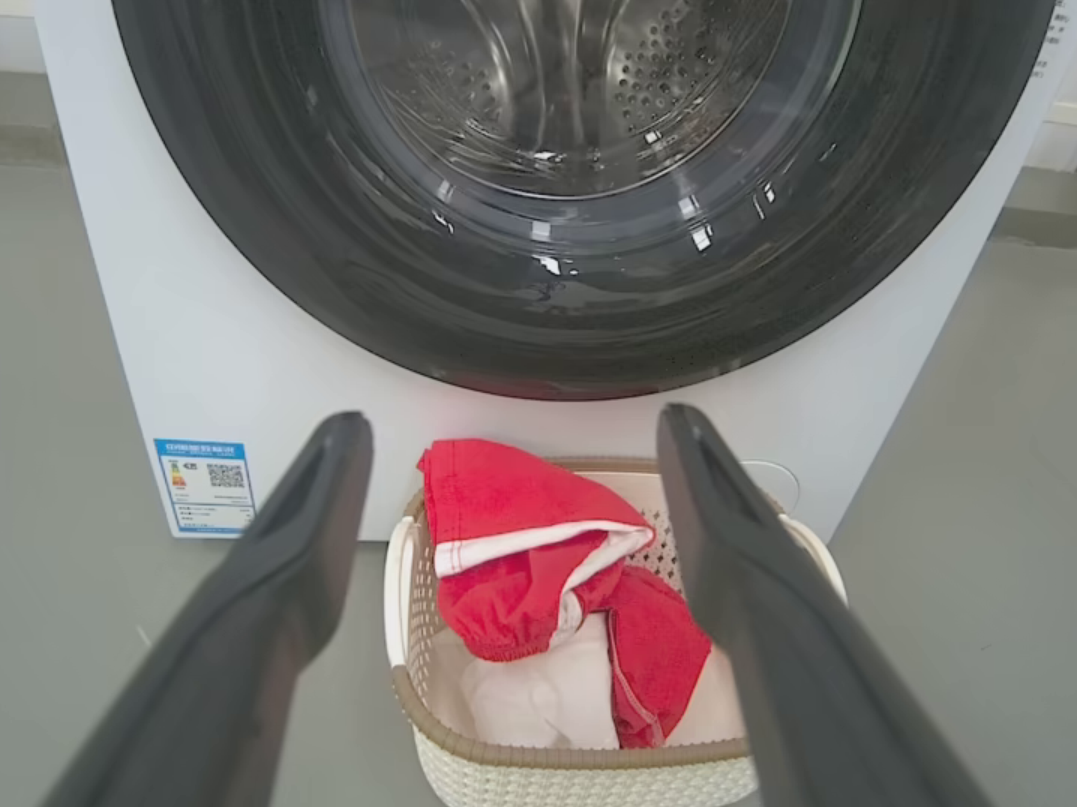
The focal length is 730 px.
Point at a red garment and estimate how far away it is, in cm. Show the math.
Position in the image: (534, 530)
Endpoints: (427, 501), (699, 668)
Span in the image = sqrt((699 - 427)**2 + (668 - 501)**2) = 319 px
Real span ~ 23.2 cm
Depth = focal length * real span / span in the image = 730 * 23.2 / 319 = 53.1 cm
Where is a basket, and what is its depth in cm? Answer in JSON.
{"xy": [501, 792], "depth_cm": 47.3}
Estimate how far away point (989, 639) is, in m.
0.719
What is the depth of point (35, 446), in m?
0.636
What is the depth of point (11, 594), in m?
0.530
